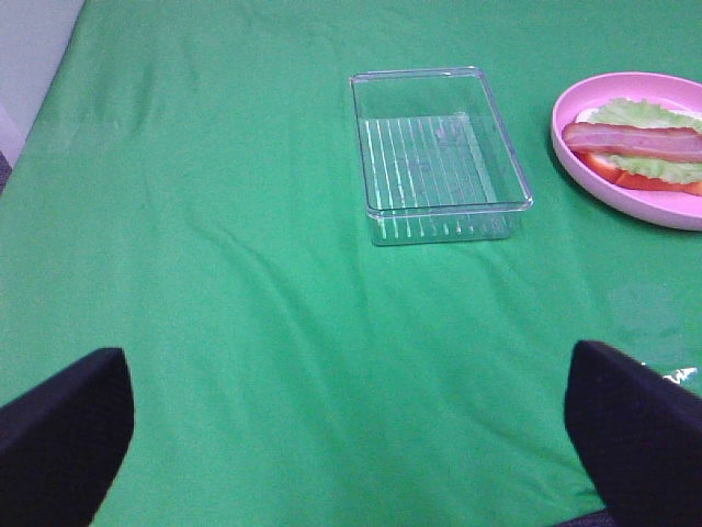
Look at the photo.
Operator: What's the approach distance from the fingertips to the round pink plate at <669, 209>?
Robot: about 12.8 inches
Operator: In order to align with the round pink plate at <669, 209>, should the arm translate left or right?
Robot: right
